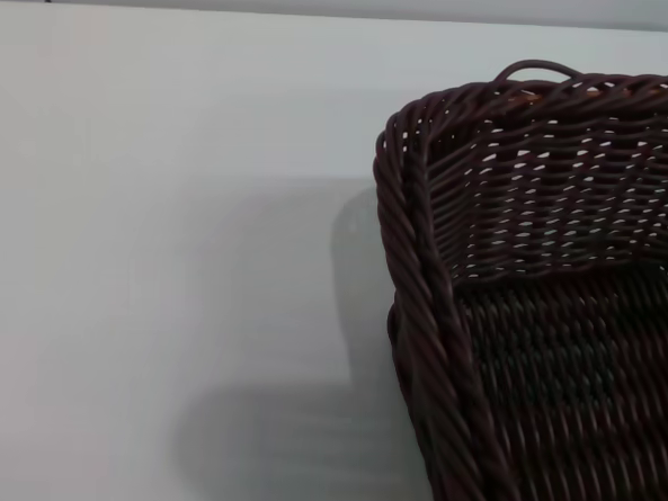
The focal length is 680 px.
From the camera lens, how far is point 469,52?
49.5cm

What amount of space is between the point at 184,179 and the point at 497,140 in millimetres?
186

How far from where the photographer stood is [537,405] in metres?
0.32

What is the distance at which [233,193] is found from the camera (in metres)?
0.39

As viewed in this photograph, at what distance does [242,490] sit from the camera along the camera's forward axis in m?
0.29

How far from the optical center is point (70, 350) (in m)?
0.32

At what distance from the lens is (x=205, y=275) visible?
0.36m

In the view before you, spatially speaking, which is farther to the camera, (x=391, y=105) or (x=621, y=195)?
(x=391, y=105)

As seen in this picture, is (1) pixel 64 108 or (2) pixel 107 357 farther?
(1) pixel 64 108

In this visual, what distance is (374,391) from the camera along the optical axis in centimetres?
32.9

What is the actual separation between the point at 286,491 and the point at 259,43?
1.004 feet

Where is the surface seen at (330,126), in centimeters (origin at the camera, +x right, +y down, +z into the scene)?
(-0.2, -7.8, 43.2)

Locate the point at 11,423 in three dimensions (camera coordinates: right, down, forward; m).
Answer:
(-0.142, 0.076, 0.302)

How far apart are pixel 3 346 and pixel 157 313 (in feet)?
0.23

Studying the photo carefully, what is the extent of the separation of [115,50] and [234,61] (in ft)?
0.26

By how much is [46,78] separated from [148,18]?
8.7 centimetres

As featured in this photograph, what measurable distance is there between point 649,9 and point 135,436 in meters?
0.47

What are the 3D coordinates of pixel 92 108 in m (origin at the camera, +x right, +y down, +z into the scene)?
(-0.148, -0.087, 0.420)

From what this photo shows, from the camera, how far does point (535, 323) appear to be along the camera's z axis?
0.34 meters

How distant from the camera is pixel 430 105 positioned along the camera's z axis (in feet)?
0.90
